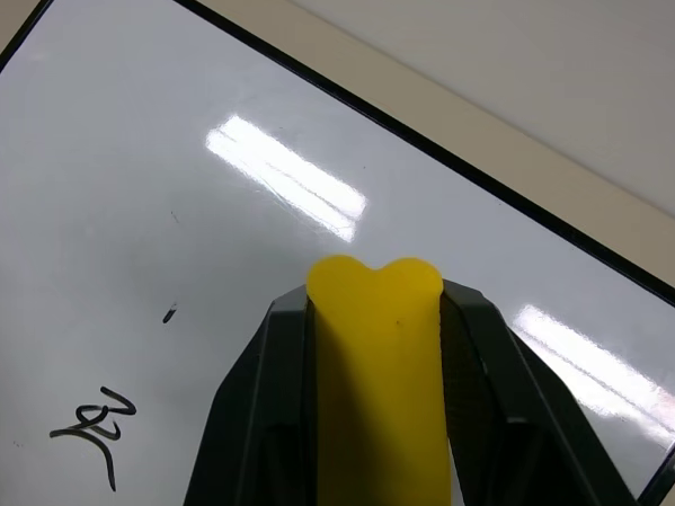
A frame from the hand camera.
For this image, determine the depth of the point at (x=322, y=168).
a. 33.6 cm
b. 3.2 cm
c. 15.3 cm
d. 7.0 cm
c.
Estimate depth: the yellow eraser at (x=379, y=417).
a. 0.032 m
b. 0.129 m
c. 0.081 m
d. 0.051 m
c.
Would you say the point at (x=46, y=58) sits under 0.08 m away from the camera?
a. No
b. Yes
a.
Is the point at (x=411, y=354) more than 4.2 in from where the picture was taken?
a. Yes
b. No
b.
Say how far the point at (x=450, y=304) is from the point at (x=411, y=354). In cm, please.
1.2 cm
